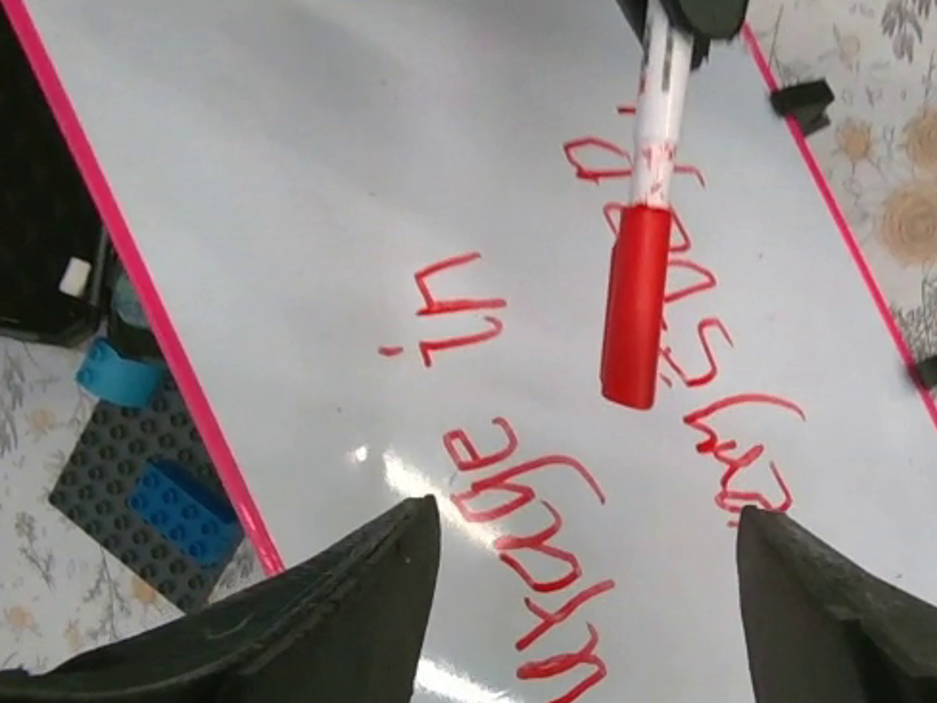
### A curtain is raised over the photo from its bottom edge. Which of the marker at (630,354) or the blue brick at (177,504) gets covered first?
the blue brick

### A person stands opposite the camera, facing it. Is 'reach left from the blue brick at (177,504)' the right advice for getting the marker at (630,354)?
yes

### Imagine a barrier running down the left edge of the frame. Which would be nearer to it sideways, the marker at (630,354) or the blue brick at (177,504)?
the blue brick

